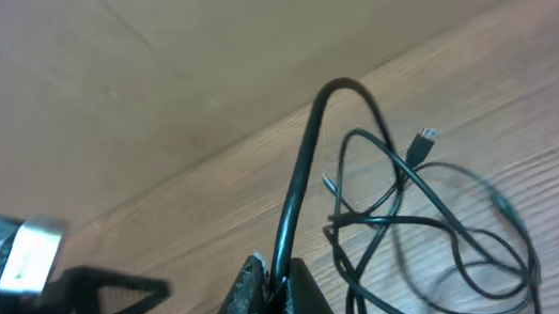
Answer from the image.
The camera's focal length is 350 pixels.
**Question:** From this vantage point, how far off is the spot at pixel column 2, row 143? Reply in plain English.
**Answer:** From the viewpoint of this photo, the spot at pixel column 2, row 143 is 21.0 inches away.

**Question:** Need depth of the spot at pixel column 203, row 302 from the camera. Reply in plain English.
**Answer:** The depth of the spot at pixel column 203, row 302 is 21.7 inches.

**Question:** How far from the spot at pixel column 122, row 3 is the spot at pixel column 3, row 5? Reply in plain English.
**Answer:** distance from the spot at pixel column 3, row 5 to the spot at pixel column 122, row 3 is roughly 4.8 inches

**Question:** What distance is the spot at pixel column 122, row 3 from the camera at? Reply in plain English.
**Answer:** The scene depth at the spot at pixel column 122, row 3 is 16.0 inches.

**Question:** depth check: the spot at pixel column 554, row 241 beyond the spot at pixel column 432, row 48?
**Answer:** Nope.

